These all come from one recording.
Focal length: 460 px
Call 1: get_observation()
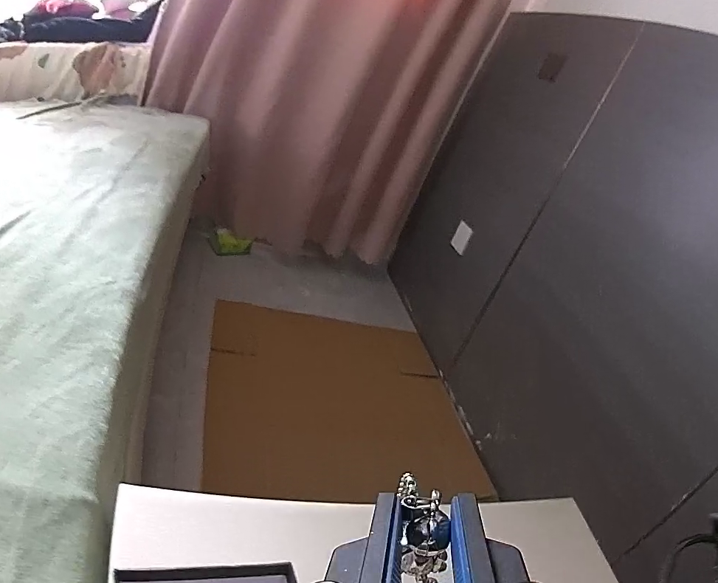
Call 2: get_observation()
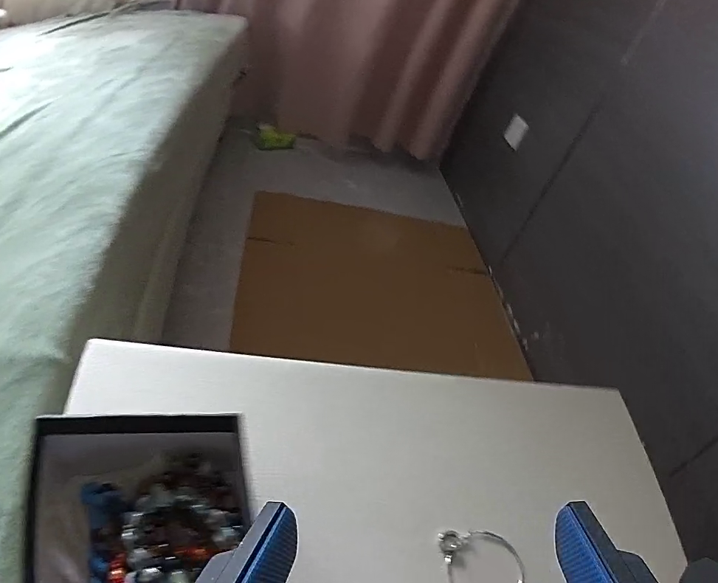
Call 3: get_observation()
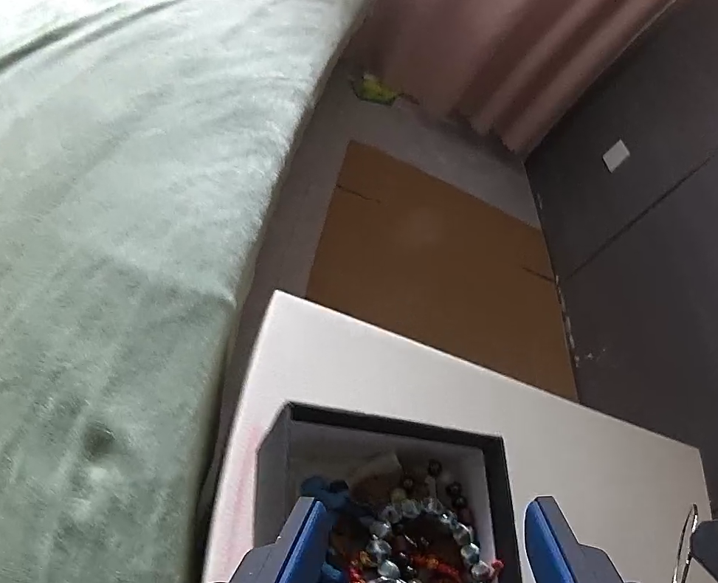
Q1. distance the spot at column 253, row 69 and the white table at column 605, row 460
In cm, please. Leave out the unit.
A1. 49.5

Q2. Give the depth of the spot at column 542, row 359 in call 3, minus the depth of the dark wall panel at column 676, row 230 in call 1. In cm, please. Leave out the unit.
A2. 32.4

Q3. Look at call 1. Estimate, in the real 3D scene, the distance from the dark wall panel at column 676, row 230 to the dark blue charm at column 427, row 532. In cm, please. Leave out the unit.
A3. 82.5

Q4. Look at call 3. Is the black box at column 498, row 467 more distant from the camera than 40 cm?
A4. no

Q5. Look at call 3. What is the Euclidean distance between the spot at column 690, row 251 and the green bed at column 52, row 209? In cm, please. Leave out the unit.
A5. 106.5

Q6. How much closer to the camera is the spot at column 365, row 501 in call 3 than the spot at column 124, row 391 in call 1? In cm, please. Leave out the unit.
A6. 24.5

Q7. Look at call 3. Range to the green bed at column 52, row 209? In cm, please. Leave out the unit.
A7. 23.8

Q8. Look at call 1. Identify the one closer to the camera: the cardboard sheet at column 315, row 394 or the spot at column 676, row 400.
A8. spot at column 676, row 400

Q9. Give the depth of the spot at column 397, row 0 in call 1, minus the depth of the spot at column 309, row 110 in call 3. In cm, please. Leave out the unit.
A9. 75.6

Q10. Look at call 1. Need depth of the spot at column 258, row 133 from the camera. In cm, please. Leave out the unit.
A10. 141.0

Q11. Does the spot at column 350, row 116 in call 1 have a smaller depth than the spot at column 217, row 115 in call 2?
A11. no

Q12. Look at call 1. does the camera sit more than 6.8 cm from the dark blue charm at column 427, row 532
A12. yes

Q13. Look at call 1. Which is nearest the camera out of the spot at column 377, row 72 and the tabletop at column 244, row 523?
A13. tabletop at column 244, row 523

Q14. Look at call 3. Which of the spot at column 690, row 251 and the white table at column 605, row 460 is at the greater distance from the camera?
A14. spot at column 690, row 251

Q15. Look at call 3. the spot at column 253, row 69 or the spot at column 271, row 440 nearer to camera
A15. spot at column 271, row 440

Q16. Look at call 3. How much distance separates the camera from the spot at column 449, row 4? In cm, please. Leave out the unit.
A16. 118.3

